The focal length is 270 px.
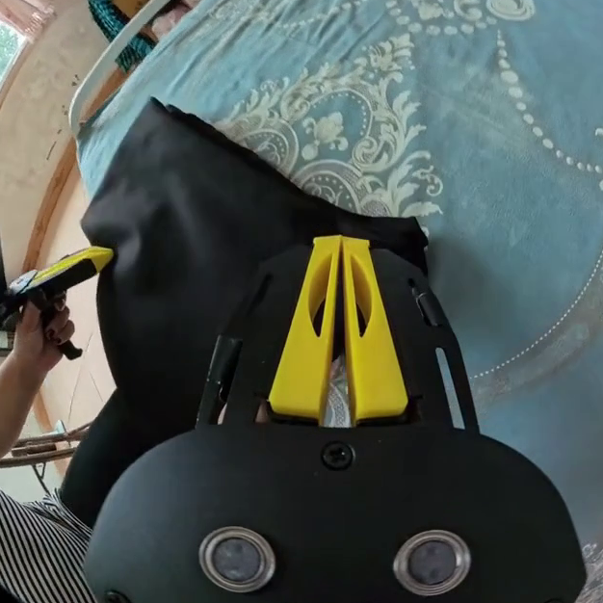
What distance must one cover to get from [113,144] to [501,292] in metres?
0.601

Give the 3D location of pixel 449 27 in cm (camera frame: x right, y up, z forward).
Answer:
(14.7, 27.7, 15.2)

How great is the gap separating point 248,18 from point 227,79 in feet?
0.483

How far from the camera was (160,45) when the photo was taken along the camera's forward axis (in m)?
0.368

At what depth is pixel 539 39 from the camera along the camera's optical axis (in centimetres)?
10.9

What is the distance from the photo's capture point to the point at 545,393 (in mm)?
139

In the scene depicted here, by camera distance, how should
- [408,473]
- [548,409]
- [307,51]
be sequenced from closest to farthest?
[408,473]
[548,409]
[307,51]

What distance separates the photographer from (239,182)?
219mm

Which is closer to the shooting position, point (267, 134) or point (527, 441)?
point (527, 441)

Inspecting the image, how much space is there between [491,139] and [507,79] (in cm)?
7.5

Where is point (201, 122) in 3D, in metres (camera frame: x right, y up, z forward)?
(-0.118, 0.189, 0.247)

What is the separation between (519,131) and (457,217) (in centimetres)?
9.8

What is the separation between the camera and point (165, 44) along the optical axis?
0.359m

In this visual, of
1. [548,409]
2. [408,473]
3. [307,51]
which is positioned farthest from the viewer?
[307,51]

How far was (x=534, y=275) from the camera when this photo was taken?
0.471ft

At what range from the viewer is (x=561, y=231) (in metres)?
0.132

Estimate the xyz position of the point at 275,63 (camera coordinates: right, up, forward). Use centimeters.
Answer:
(-4.2, 27.7, 23.9)

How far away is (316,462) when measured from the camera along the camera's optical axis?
0.165ft

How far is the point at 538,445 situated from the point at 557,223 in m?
0.168

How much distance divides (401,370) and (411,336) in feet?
0.039

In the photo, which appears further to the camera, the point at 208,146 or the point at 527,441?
the point at 208,146

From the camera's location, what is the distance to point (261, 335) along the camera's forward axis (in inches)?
3.15
